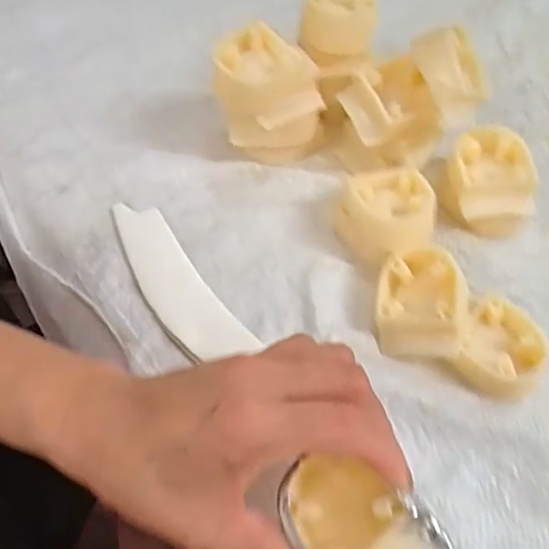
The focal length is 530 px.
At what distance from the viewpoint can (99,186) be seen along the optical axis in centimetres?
35.9

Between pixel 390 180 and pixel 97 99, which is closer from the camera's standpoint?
pixel 390 180

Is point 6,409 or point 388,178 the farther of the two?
point 388,178

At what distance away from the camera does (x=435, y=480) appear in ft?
0.891

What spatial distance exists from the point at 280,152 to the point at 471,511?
247 mm

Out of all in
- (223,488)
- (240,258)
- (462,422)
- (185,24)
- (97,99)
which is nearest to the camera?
(223,488)

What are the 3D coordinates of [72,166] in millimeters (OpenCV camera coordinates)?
(-139, -74, 366)

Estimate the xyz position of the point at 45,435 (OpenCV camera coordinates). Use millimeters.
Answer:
(-90, 63, 209)

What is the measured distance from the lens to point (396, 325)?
0.297 m

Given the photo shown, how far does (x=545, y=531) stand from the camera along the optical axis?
261mm

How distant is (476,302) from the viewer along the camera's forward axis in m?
0.311

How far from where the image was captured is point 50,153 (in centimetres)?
36.8

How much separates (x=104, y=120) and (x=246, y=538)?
12.10 inches

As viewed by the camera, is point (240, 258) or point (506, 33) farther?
point (506, 33)

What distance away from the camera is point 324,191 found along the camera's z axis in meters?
0.357

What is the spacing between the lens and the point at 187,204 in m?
0.356

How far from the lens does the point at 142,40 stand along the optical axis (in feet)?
1.456

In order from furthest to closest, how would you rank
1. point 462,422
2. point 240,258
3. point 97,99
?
point 97,99 > point 240,258 > point 462,422

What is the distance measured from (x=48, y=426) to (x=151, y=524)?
0.055 metres

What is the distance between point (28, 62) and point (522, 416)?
16.74 inches

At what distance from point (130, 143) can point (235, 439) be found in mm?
262

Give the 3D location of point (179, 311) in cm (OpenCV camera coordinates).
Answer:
(-5.5, 2.1, 30.9)

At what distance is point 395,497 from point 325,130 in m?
0.264
